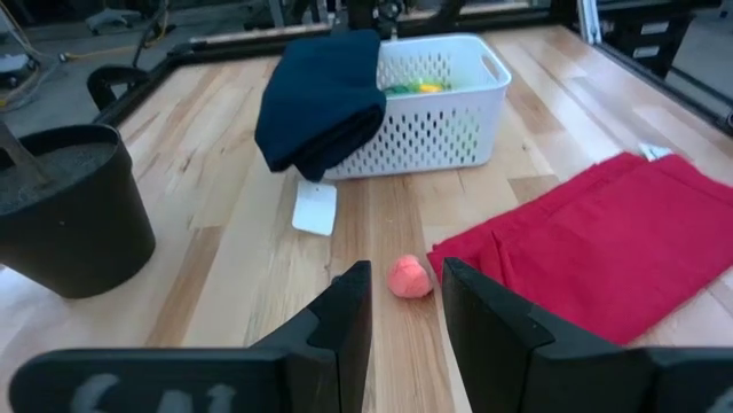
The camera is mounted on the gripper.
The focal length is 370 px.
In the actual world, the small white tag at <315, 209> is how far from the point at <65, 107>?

142.9 inches

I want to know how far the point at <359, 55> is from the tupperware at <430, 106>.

3.8 inches

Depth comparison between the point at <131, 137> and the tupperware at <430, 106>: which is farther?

The point at <131, 137>

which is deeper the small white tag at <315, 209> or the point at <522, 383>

The small white tag at <315, 209>

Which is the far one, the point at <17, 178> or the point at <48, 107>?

The point at <48, 107>

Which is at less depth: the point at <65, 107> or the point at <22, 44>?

The point at <65, 107>

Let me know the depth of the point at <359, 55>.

14.1 inches

